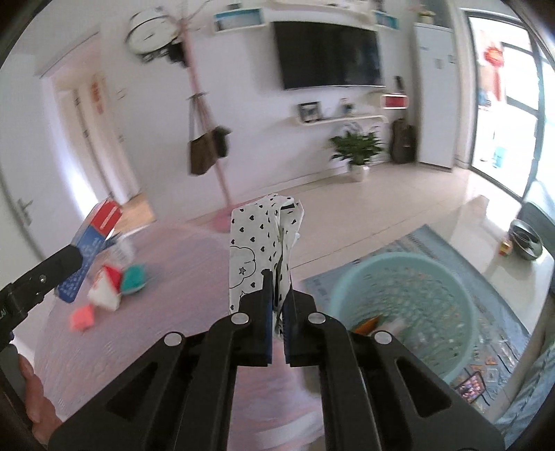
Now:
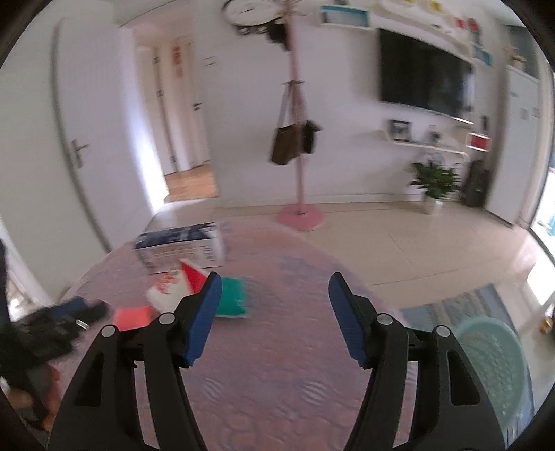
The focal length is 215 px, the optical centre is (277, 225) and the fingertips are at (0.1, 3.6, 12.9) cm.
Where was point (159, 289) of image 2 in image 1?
[93, 288]
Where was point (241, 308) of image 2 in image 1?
[138, 282]
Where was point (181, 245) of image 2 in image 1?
[103, 255]
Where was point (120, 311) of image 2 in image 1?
[74, 313]
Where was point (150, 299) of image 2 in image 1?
[89, 297]
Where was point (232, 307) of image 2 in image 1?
[132, 283]
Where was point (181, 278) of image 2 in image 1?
[102, 275]
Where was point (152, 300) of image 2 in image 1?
[90, 298]
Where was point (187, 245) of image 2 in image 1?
[106, 253]
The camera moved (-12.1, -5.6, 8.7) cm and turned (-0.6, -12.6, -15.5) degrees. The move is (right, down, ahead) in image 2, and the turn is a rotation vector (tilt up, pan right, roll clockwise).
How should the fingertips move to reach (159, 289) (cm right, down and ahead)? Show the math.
Same point in image 1: (93, 288)
Lens distortion: too large to triangulate
Estimated depth ≈ 22.5 cm
Right of the camera ≈ -14.4 cm
Down from the camera ≈ 7.8 cm
Offset = (right, down, depth) - fingertips = (-14.4, 7.8, 22.5) - (0.1, 3.6, 12.9) = (-14.5, 4.2, 9.6) cm
Would the fingertips close on that exact spot? no
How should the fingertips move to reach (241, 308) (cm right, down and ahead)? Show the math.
Same point in image 1: (138, 282)
Lens distortion: large, but it mostly cancels out here
Without the rotation = (138, 282) rotated by (0.6, 12.6, 15.5) degrees = (189, 245)
Disparity in y = 245 - 308 = -63 px
Pixels from centre = 245 - 225 = 20 px
Depth = (focal length × move down - pixels from centre × move ahead) / disparity = (215 × (-5.6) - 20 × 8.7) / (-63) = (-1204 - 174) / (-63) = -1378 / (-63) = 21.9 cm
Right of the camera ≈ -3.8 cm
Down from the camera ≈ 9.0 cm
Offset = (right, down, depth) - fingertips = (-3.8, 9.0, 21.9) - (0.1, 3.6, 12.9) = (-3.9, 5.4, 9.0) cm
Would the fingertips close on that exact spot? no
